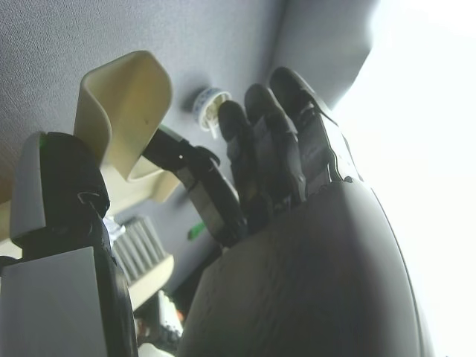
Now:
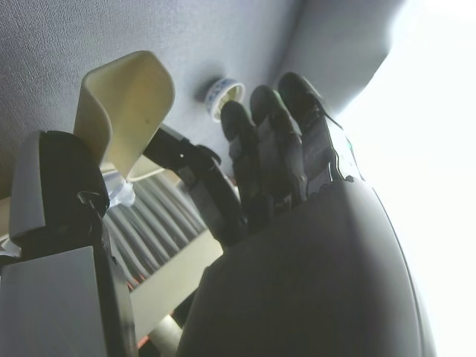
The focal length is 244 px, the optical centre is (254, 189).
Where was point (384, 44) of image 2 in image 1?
[365, 41]
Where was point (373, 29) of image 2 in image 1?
[354, 27]
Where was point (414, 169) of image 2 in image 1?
[411, 163]
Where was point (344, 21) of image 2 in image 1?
[325, 21]
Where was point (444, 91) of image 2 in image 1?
[432, 83]
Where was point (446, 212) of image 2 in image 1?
[448, 203]
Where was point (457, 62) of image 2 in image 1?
[442, 52]
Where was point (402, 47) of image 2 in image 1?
[385, 42]
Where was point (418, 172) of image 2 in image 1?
[415, 165]
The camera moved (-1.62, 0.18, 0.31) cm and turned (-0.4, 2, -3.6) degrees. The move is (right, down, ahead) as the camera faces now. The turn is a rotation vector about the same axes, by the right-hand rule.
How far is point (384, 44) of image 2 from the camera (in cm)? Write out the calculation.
Match in image 1: (365, 41)
Lens distortion: small
With the camera's turn undone = (365, 41) rotated by (0.4, -2, 3.6) degrees = (364, 48)
Shift in x = 364 − 384 = -20 px
Pixels from centre = 364 − 254 = 110 px
Depth = (focal length × move right − pixels from centre × move ahead) / shift = (244 × (-1.62) − 110 × 0.31) / (-20) = (-395.28 − 34.1) / (-20) = -429.38 / (-20) = 21.5 cm
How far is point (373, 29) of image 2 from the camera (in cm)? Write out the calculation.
Match in image 1: (354, 27)
Lens distortion: small
With the camera's turn undone = (354, 27) rotated by (0.4, -2, 3.6) degrees = (354, 33)
Shift in x = 354 − 373 = -19 px
Pixels from centre = 354 − 254 = 100 px
Depth = (focal length × move right − pixels from centre × move ahead) / shift = (244 × (-1.62) − 100 × 0.31) / (-19) = (-395.28 − 31) / (-19) = -426.28 / (-19) = 22.4 cm
